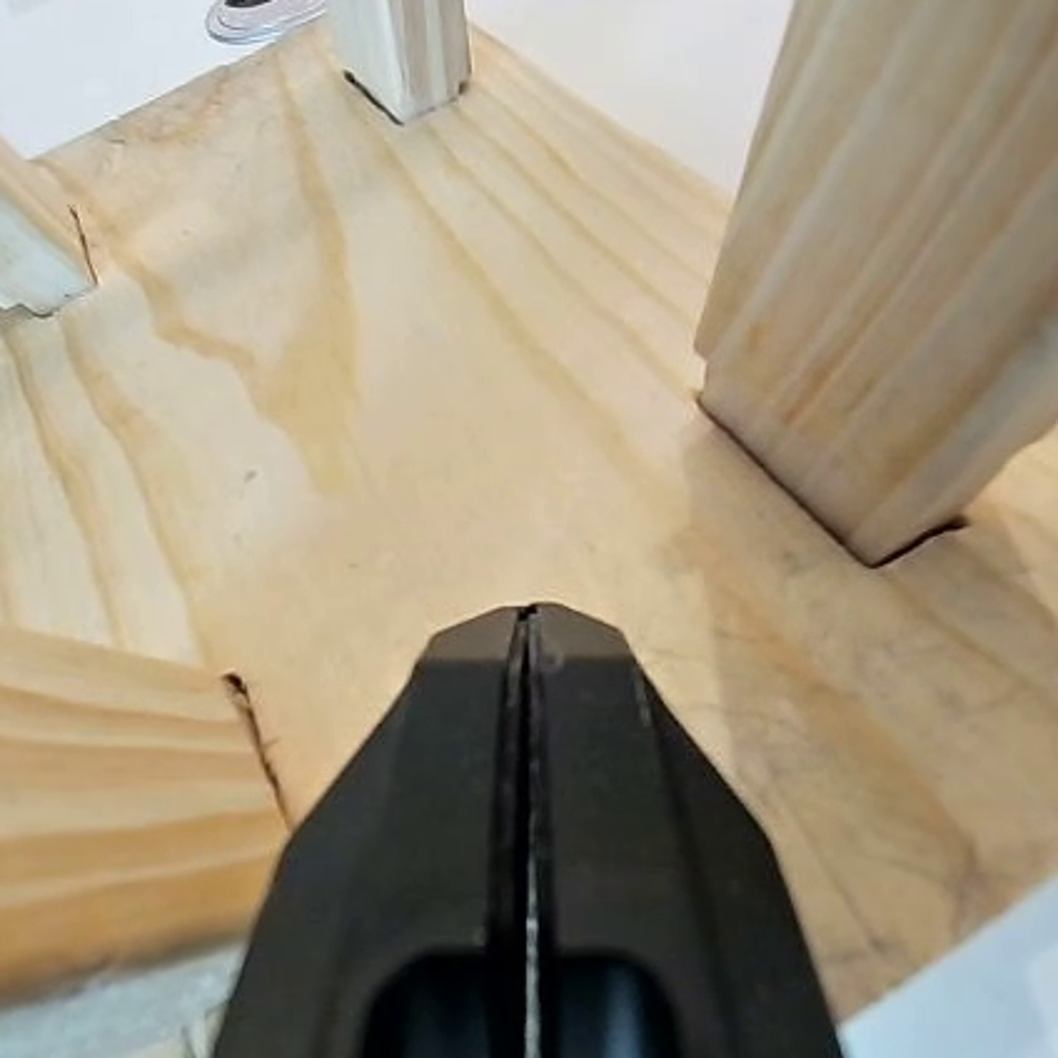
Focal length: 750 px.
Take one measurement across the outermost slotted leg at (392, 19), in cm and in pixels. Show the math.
Actual size ≈ 3.4 cm
Edges: (332, 27), (463, 11)
Apparent size = √((463 - 332)² + (27 - 11)²) = 132 px
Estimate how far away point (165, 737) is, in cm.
9.7
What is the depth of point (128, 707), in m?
0.095
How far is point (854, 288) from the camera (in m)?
0.092
